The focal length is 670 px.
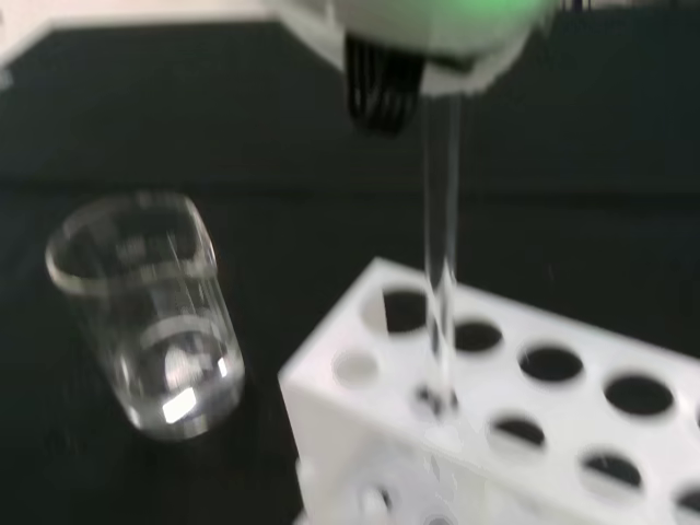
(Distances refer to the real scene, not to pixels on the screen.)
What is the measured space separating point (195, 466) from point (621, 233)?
282 millimetres

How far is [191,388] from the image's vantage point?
32.5 cm

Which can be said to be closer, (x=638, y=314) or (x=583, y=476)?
(x=583, y=476)

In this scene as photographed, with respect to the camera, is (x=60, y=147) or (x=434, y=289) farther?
(x=60, y=147)

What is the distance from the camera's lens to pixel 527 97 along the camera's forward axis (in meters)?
0.553

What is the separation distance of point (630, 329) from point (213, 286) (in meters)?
0.216

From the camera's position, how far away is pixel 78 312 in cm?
29.1

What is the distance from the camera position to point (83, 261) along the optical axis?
0.316 meters

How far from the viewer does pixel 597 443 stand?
0.205 metres

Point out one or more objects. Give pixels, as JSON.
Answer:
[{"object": "thin clear glass rod", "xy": [439, 257]}]

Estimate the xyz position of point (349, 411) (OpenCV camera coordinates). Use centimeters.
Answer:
(-0.1, 5.0, 22.6)

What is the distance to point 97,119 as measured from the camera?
24.01 inches

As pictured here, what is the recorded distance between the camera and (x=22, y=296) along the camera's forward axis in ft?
1.416

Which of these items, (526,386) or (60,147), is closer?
(526,386)

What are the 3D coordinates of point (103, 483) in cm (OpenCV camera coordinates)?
(-11.8, 10.5, 32.0)

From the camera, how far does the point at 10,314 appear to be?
0.420 meters

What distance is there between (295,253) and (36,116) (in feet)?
1.146

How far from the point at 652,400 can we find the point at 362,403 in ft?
0.476
